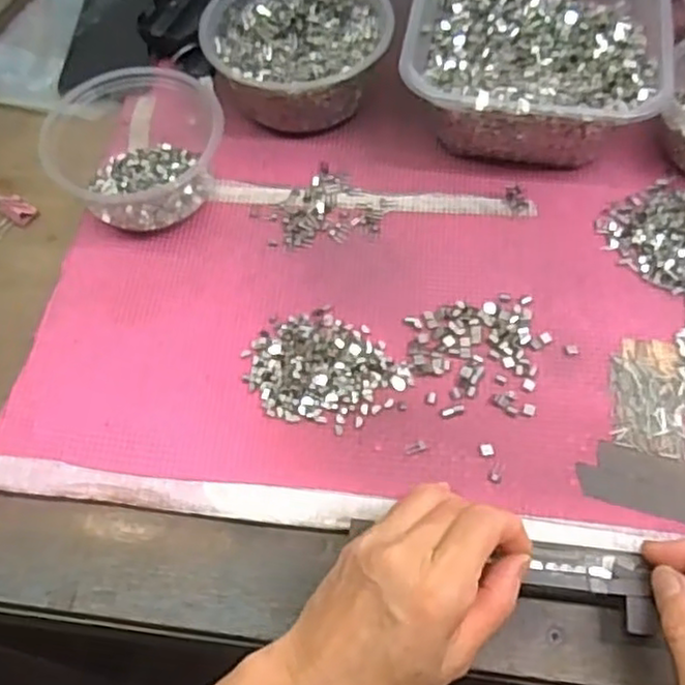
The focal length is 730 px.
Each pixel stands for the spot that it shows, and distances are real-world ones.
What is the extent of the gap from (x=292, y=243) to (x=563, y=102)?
0.20m

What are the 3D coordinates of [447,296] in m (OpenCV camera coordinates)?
(0.068, -0.030, 0.467)

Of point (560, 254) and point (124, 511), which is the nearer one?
point (124, 511)

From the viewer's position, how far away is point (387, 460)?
414 millimetres

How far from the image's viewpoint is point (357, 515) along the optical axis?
0.40m

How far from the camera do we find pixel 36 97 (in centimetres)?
59.6

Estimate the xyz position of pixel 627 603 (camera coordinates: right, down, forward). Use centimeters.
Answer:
(13.9, 12.7, 35.5)

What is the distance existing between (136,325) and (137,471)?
98mm

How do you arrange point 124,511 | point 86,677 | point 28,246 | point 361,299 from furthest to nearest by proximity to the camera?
point 86,677 → point 28,246 → point 361,299 → point 124,511

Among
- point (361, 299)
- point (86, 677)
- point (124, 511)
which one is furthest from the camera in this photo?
point (86, 677)

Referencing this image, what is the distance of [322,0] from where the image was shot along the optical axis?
0.55m

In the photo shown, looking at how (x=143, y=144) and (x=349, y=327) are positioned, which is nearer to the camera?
(x=349, y=327)

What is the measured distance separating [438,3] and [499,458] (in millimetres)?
333

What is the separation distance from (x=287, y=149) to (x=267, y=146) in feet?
0.05

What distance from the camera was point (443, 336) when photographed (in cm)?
45.0

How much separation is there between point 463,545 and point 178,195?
309 mm

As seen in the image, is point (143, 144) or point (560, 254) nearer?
point (560, 254)

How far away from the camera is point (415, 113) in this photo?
1.771ft

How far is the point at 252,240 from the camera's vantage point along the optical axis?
0.50 meters

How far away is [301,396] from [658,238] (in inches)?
10.06

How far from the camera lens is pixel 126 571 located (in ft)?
1.32

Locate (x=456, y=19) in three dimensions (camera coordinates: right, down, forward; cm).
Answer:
(8.4, -23.7, 52.7)

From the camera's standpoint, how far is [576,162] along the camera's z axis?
0.50 meters
